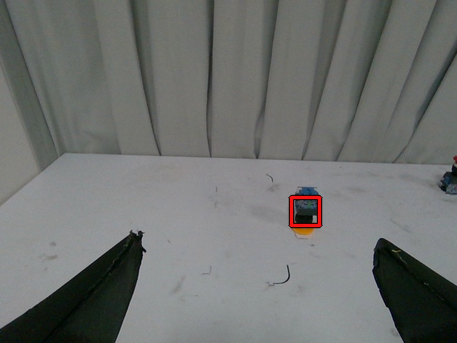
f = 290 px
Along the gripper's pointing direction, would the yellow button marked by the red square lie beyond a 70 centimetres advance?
Nope.

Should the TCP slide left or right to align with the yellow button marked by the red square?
right

